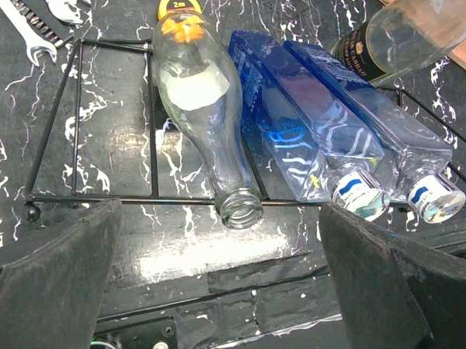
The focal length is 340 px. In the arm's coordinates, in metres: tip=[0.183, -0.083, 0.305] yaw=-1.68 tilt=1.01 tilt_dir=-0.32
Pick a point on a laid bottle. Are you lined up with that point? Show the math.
Laid bottle: pixel (322, 144)
Going straight down, the gripper lands at: (148, 202)
Gap right in the picture ≈ 0.100 m
Gap up in the picture ≈ 0.043 m
Picture right, in the arm's axes = (cos(yaw), sin(yaw)) = (cos(-1.68), sin(-1.68)) = (-0.109, -0.994)
Picture up, in the arm's axes = (-sin(yaw), cos(yaw)) = (0.994, -0.109)
Move = gap right × picture right + gap up × picture up = 0.100 × (-0.109, -0.994) + 0.043 × (0.994, -0.109) = (0.032, -0.104) m
Target = tip + move = (0.183, -0.083) + (0.032, -0.104) = (0.215, -0.187) m
Distance to move = √(0.032² + (-0.104)²) = 0.109 m
Lined up (within 0.02 m)? 0.109 ≥ 0.02, so no
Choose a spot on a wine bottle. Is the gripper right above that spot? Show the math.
Wine bottle: pixel (413, 32)
Going straight down, the gripper lands at: (148, 202)
Gap right in the picture ≈ 0.253 m
Gap up in the picture ≈ 0.180 m
Picture right, in the arm's axes = (cos(yaw), sin(yaw)) = (cos(-1.68), sin(-1.68)) = (-0.109, -0.994)
Picture up, in the arm's axes = (-sin(yaw), cos(yaw)) = (0.994, -0.109)
Move = gap right × picture right + gap up × picture up = 0.253 × (-0.109, -0.994) + 0.180 × (0.994, -0.109) = (0.151, -0.271) m
Target = tip + move = (0.183, -0.083) + (0.151, -0.271) = (0.334, -0.354) m
Distance to move = √(0.151² + (-0.271)²) = 0.310 m
Lined up (within 0.02 m)? 0.310 ≥ 0.02, so no
